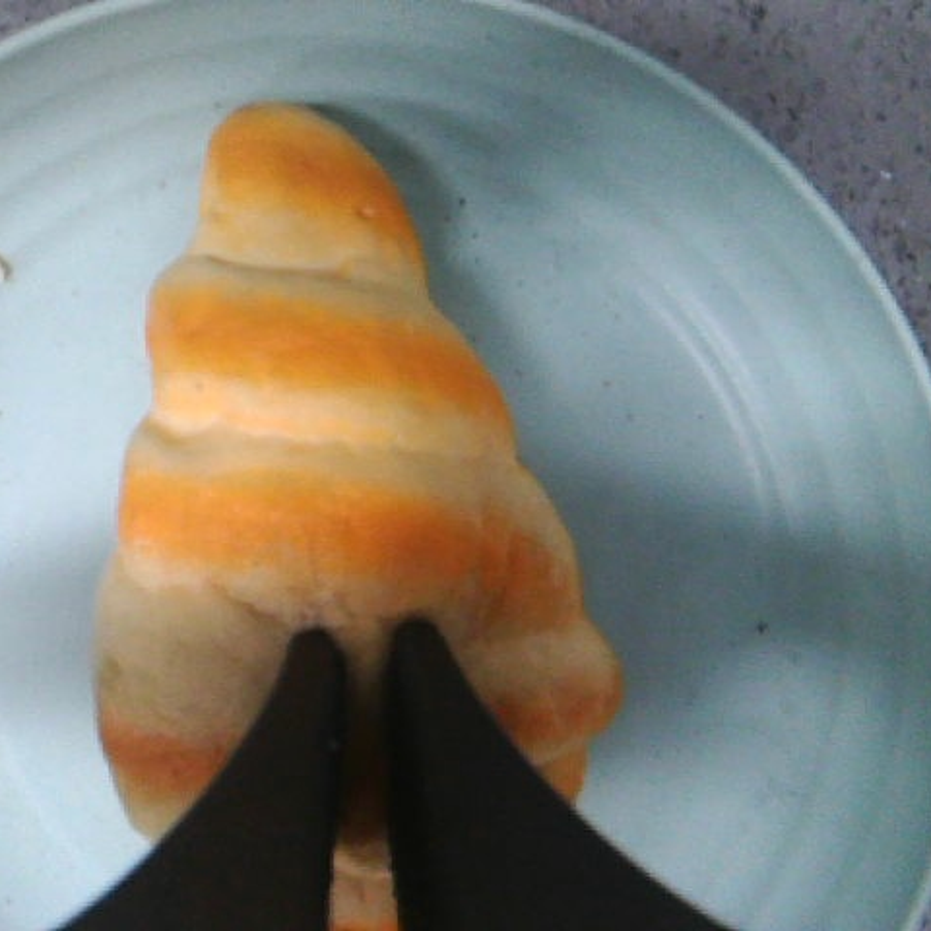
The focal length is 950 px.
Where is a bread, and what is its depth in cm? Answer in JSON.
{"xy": [324, 476], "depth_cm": 11.8}
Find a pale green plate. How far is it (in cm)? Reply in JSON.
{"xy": [705, 357], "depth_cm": 16.6}
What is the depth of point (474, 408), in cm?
13.2
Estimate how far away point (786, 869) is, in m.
0.160
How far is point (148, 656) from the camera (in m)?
0.119
